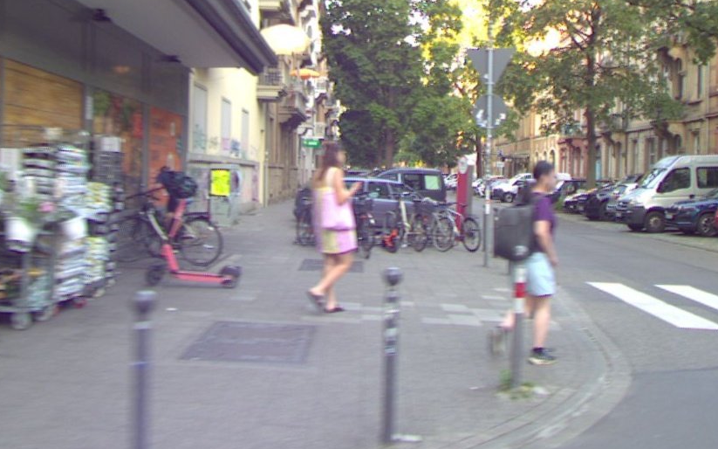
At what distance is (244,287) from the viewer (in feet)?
33.4

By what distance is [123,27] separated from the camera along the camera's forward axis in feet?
42.9

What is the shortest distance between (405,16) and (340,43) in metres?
3.00

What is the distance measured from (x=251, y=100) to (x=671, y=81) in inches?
1071

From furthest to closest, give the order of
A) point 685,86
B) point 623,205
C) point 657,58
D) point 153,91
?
point 685,86 → point 657,58 → point 623,205 → point 153,91

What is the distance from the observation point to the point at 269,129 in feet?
114

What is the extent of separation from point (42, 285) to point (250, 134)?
2216 cm

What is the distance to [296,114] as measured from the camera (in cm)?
4289

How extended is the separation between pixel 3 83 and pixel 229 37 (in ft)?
17.1

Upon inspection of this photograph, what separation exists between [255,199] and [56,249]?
902 inches

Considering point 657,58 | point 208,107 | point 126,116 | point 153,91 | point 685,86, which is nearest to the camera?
point 126,116

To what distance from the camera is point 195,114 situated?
19530mm

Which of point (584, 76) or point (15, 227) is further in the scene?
point (584, 76)

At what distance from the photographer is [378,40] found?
96.5ft

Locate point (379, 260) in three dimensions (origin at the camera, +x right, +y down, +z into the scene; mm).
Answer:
(327, 556, 14300)

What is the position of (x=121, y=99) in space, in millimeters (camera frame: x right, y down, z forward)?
(-3674, -1869, 13132)

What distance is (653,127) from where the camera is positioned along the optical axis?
49335mm

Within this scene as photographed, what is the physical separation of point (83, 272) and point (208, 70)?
13.3 metres

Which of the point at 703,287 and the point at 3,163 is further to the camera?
the point at 703,287

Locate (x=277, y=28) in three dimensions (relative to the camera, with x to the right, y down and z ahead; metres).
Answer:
(-2.87, -6.67, 30.20)

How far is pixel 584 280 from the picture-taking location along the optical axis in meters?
12.8

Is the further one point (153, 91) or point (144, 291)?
point (153, 91)

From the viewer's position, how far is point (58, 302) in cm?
851
